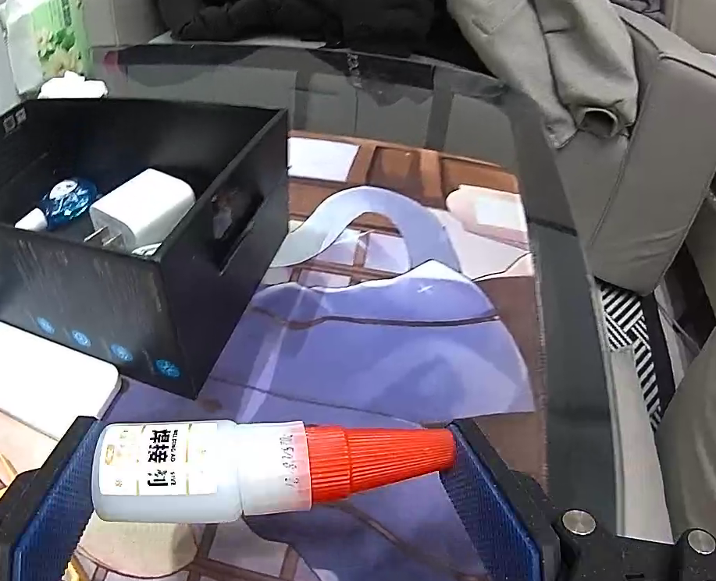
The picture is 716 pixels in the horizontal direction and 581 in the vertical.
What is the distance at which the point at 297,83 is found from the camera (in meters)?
0.454

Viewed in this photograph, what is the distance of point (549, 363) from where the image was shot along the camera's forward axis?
0.711ft

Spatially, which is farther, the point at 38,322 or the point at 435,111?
the point at 435,111

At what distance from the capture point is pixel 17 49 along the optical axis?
0.373 meters

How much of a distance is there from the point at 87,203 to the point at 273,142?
0.138m

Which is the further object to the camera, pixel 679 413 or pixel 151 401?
pixel 679 413

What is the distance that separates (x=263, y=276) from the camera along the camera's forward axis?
0.770ft

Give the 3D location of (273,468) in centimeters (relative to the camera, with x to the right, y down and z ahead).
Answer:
(-1.7, 3.8, 9.5)

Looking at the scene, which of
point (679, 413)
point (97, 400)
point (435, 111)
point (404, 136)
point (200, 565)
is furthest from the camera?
point (679, 413)

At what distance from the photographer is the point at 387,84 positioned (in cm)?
46.5

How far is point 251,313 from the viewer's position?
217 millimetres

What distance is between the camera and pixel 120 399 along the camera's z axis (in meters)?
0.175

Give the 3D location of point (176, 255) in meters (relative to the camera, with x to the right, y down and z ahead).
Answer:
(-0.056, -0.011, 0.140)

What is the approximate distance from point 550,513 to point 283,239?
0.676ft

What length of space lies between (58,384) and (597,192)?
2.860 feet

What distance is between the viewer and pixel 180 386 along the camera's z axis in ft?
0.576

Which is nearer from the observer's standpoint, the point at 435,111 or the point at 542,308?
the point at 542,308

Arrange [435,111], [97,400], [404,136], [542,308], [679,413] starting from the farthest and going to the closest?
1. [679,413]
2. [435,111]
3. [404,136]
4. [542,308]
5. [97,400]

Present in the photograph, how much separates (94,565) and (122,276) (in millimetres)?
101

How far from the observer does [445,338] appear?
0.219 m

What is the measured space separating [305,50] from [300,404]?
0.506m

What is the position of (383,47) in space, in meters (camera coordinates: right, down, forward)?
(0.057, -0.406, 0.734)

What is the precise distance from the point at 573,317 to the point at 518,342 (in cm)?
4.6
